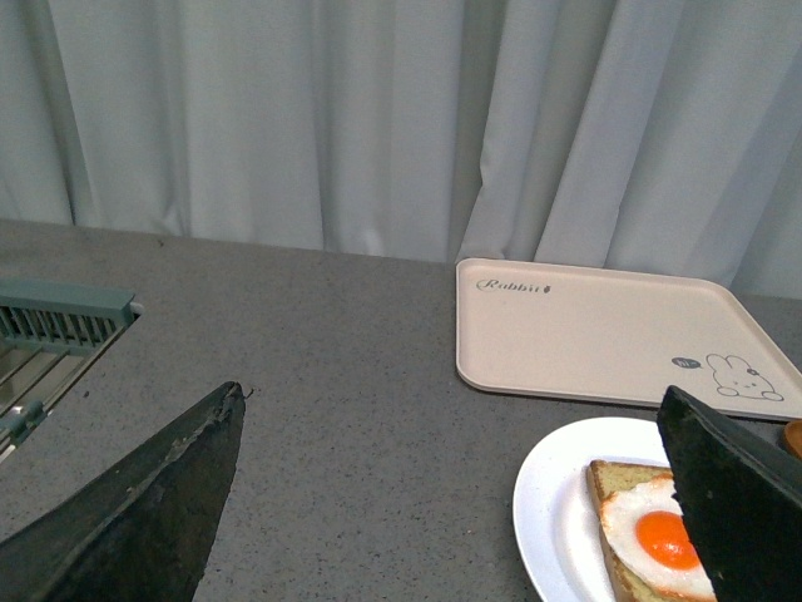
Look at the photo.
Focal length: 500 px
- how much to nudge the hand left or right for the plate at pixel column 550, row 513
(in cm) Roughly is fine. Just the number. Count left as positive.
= -10
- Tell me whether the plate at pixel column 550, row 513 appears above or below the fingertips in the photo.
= below
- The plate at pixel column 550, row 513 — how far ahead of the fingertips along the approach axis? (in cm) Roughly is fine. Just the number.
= 17
